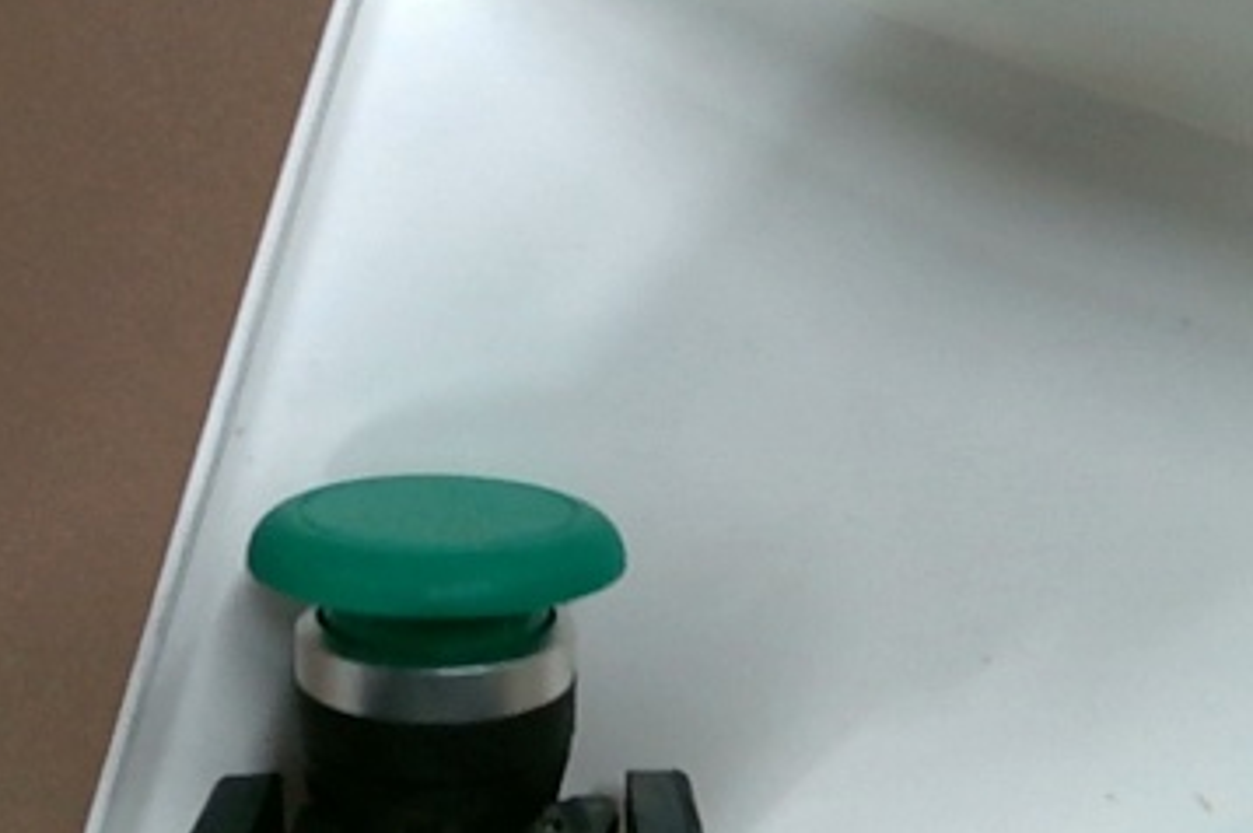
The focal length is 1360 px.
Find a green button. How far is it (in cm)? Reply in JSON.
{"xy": [435, 572], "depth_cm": 13.6}
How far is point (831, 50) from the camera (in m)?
0.170
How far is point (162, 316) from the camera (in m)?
0.235
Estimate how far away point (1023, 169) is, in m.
0.175
